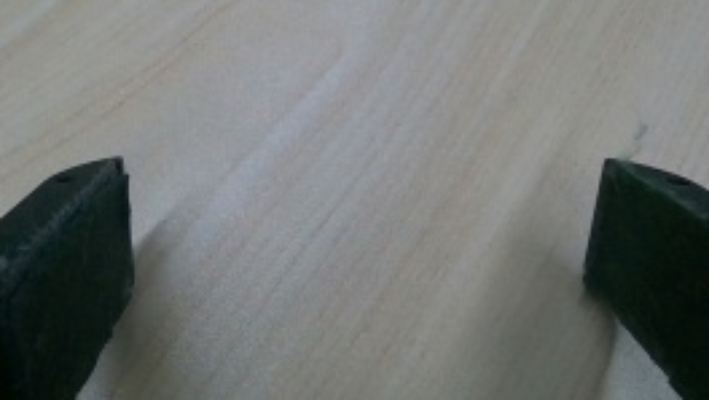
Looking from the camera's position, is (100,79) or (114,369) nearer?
(114,369)

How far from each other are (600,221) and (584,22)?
0.061 meters

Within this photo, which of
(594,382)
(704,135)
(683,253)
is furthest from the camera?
(704,135)

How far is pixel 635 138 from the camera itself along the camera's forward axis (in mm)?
120

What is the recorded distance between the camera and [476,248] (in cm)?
10.8

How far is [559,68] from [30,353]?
0.365ft

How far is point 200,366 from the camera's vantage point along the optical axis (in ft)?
0.314

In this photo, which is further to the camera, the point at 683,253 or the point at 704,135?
the point at 704,135

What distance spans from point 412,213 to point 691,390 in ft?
0.163

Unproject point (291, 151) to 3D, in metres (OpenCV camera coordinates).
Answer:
(-0.012, -0.010, 0.113)

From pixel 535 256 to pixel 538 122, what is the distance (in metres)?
0.029

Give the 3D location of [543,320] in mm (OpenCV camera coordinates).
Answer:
(32, 20, 104)

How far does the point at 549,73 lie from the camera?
0.125 meters

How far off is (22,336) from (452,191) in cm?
7.6

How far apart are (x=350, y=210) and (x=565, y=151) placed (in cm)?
4.5

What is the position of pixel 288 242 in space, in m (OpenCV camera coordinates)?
(-0.012, 0.008, 0.106)

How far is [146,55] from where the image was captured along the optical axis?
12.0 centimetres

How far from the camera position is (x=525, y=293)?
10.5cm

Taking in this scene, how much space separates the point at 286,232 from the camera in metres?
0.106

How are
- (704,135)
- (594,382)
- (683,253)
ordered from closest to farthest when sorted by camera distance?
(683,253) < (594,382) < (704,135)

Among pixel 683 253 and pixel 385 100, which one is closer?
pixel 683 253

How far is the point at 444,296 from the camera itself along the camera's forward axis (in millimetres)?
104

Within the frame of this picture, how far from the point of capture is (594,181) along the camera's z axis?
0.378 feet
